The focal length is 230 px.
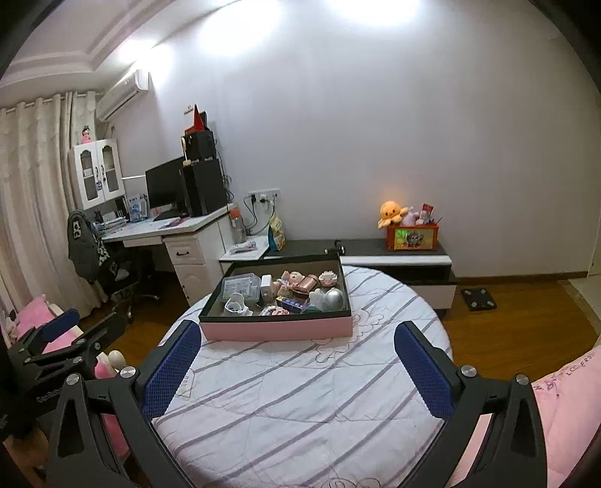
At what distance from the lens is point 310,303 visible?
0.387 m

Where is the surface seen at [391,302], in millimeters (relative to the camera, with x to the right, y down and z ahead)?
(200, 93, 450)

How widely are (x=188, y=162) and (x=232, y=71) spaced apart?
2.634 feet

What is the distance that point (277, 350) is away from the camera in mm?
382

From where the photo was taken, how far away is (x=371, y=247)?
4.723ft

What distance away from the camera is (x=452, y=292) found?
118.0cm

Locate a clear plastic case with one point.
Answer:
(240, 285)

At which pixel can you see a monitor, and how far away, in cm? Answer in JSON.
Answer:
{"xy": [166, 184], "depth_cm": 163.7}

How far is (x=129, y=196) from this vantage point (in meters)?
2.041

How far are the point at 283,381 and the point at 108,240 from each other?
2134mm

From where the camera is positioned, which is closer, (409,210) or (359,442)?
(359,442)

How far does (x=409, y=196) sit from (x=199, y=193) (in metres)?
1.402

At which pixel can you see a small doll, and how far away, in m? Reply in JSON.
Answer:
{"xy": [291, 279], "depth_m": 0.527}

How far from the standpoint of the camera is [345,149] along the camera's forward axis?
1.374 meters

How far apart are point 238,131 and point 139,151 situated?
1.196 meters

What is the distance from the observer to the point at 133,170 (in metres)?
1.884

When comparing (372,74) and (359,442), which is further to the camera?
(372,74)

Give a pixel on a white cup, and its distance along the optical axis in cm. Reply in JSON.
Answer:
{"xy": [236, 304], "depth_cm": 45.2}

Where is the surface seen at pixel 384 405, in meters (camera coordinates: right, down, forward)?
(0.119, 0.199, 0.248)

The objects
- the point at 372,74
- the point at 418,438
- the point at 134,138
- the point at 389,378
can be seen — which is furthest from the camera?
the point at 134,138

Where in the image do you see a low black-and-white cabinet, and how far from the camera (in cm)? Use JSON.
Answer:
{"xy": [394, 255], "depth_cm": 130.3}

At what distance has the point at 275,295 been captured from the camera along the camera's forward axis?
0.525m

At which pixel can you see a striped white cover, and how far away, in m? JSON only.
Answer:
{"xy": [301, 405], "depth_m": 0.274}
